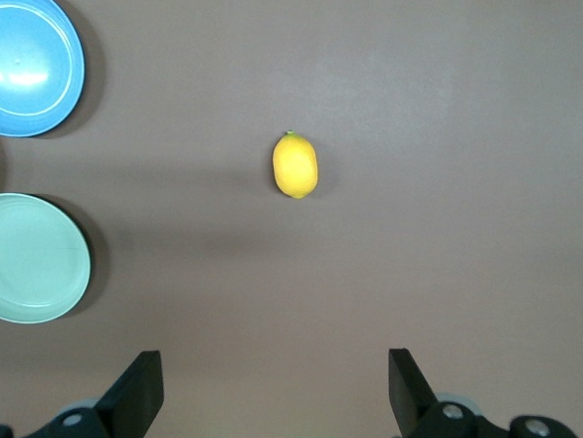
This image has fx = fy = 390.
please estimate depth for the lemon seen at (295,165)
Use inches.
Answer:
Approx. 19.7 inches.
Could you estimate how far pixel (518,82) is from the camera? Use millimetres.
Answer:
Approx. 532 millimetres.
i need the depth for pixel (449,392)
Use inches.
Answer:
Approx. 24.9 inches.
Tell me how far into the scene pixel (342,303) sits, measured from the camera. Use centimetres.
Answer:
Approx. 60.1 centimetres.
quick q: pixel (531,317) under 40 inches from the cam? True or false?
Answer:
True.
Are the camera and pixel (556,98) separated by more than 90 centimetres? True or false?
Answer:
False.
